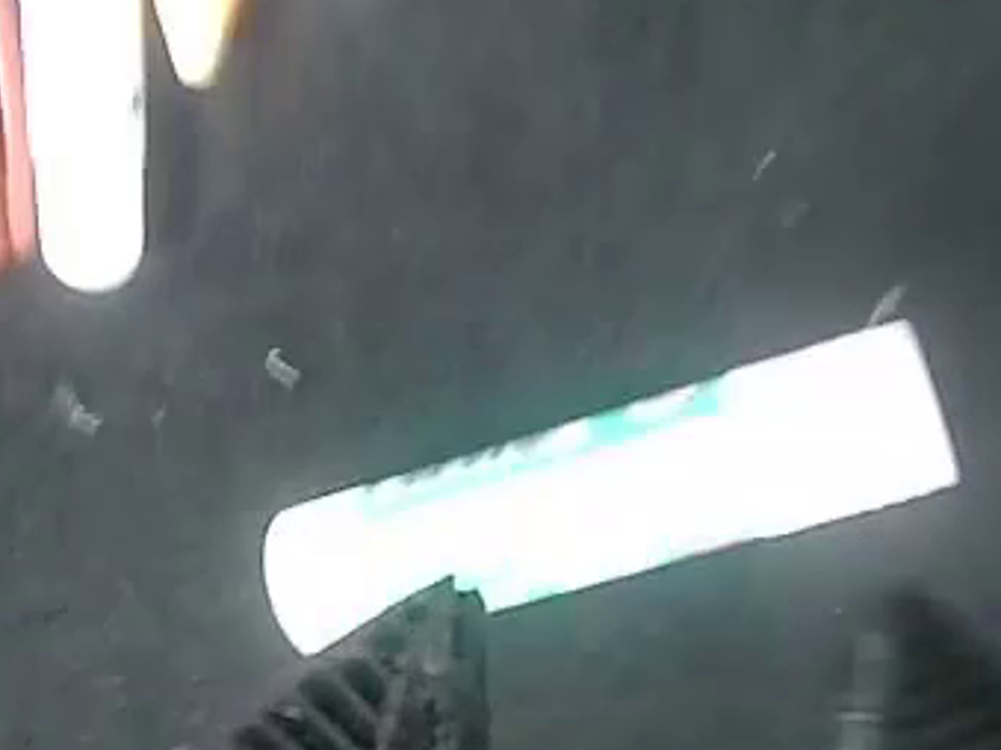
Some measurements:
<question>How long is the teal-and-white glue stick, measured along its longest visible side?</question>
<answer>Around 9.0 centimetres long.</answer>
